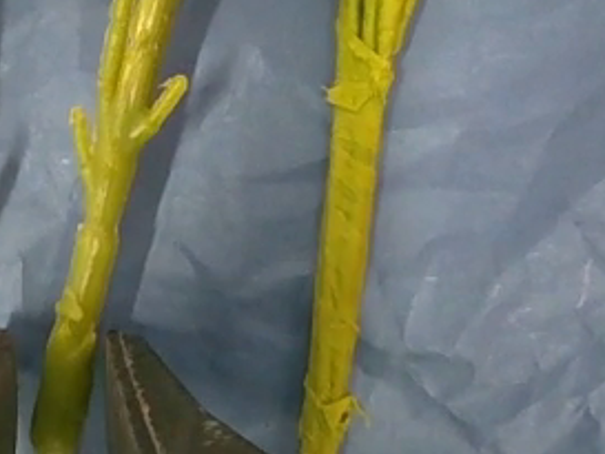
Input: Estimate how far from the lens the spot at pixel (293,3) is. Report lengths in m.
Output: Approximately 0.144 m
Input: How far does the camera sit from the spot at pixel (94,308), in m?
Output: Approximately 0.138 m
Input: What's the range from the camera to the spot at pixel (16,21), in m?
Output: Approximately 0.145 m
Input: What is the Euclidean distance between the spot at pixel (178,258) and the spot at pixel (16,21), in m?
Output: Approximately 0.045 m
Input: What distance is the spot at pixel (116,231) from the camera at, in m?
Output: Approximately 0.138 m
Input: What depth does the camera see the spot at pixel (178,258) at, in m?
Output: Approximately 0.145 m
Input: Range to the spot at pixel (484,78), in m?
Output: Approximately 0.144 m
